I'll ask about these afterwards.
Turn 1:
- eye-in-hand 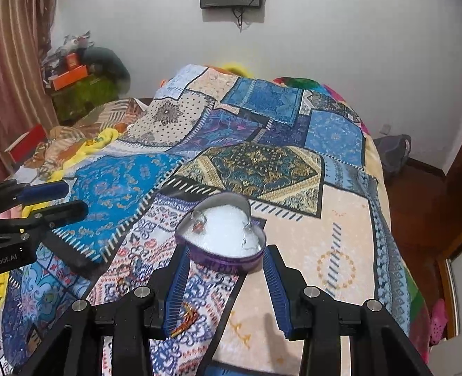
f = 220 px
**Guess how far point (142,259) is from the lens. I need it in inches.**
about 9.9 inches

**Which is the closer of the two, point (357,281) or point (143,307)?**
point (143,307)

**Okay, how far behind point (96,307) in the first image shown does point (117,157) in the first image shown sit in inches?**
about 16.1 inches

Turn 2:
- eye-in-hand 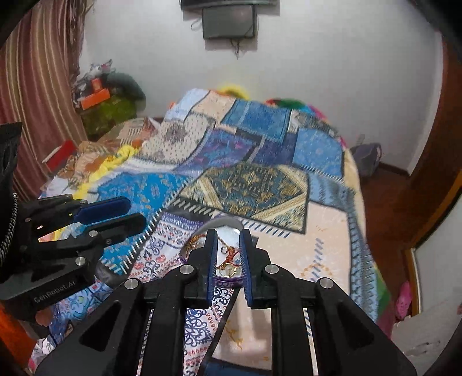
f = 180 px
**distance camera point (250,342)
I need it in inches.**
about 5.8 inches

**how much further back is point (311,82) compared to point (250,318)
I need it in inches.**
about 36.4 inches

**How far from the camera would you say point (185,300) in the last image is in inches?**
about 2.5 inches

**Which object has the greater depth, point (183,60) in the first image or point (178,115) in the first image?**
point (183,60) in the first image

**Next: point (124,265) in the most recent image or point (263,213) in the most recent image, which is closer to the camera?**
point (124,265) in the most recent image

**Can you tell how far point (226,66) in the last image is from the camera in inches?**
about 46.6 inches

